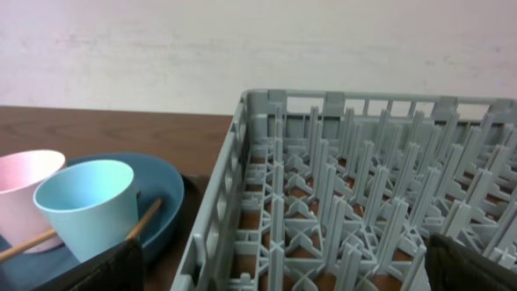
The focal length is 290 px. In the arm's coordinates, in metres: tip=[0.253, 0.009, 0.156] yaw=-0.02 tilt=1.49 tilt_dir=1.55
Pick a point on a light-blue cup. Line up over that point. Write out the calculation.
Light-blue cup: pixel (84, 198)
Where the gripper would land: below the image
Offset right in the image ≈ -0.192 m
Offset up in the image ≈ 0.159 m
Image right, in the arm's axes = (cos(yaw), sin(yaw)) = (cos(-0.02), sin(-0.02)) = (1.000, -0.020)
Image up, in the arm's axes = (-sin(yaw), cos(yaw)) = (0.020, 1.000)
Move = offset right · image right + offset up · image up = -0.192 · (1.000, -0.020) + 0.159 · (0.020, 1.000) = (-0.189, 0.163) m
New position = tip + move = (0.253, 0.009) + (-0.189, 0.163) = (0.064, 0.172) m
Distance to move = √((-0.189)² + 0.163²) = 0.250 m
Lined up before moving (within 0.02 m)? 0.250 ≥ 0.02, so no
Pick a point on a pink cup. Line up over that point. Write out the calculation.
Pink cup: pixel (28, 167)
Where the gripper would land: below the image
Offset right in the image ≈ -0.260 m
Offset up in the image ≈ 0.184 m
Image right, in the arm's axes = (cos(yaw), sin(yaw)) = (cos(-0.02), sin(-0.02)) = (1.000, -0.020)
Image up, in the arm's axes = (-sin(yaw), cos(yaw)) = (0.020, 1.000)
Move = offset right · image right + offset up · image up = -0.260 · (1.000, -0.020) + 0.184 · (0.020, 1.000) = (-0.256, 0.189) m
New position = tip + move = (0.253, 0.009) + (-0.256, 0.189) = (-0.003, 0.198) m
Distance to move = √((-0.256)² + 0.189²) = 0.318 m
Lined up before moving (within 0.02 m)? 0.318 ≥ 0.02, so no
